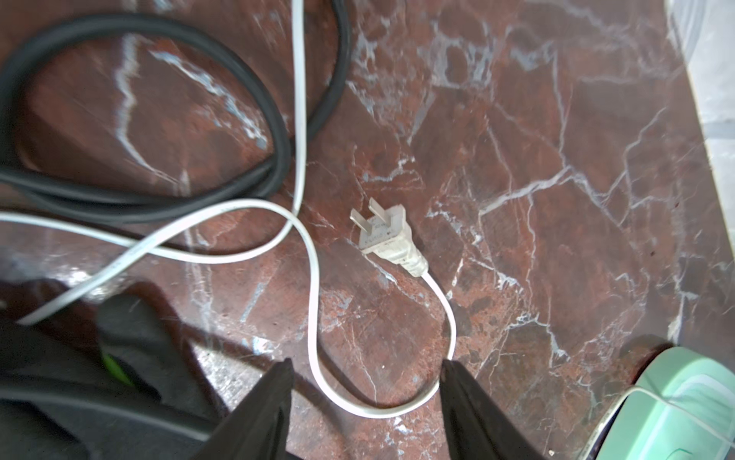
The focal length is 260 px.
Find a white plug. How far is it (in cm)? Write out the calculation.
Pixel: (386, 238)
Endpoints: (362, 251), (411, 231)
Size in pixels = √((411 - 362)² + (251 - 231)²) = 53 px
Physical size ≈ 2.9 cm
Distance from the camera = focal length · physical size / size in pixels = 260 · 2.9 / 53 = 14.2 cm
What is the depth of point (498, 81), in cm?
16.0
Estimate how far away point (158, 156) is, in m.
0.116
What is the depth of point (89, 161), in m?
0.109
